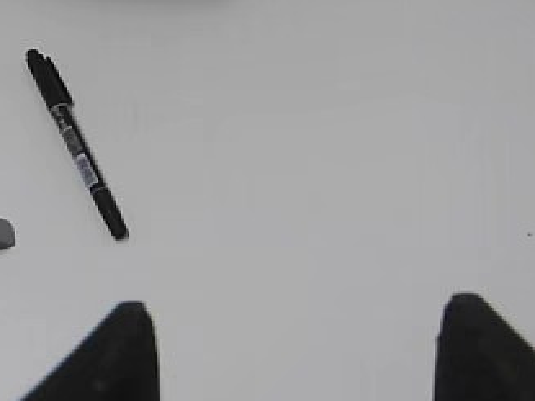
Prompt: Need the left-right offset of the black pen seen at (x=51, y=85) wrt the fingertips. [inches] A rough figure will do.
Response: Left 5 in.

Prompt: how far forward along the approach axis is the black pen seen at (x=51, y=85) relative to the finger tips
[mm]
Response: Roughly 333 mm.

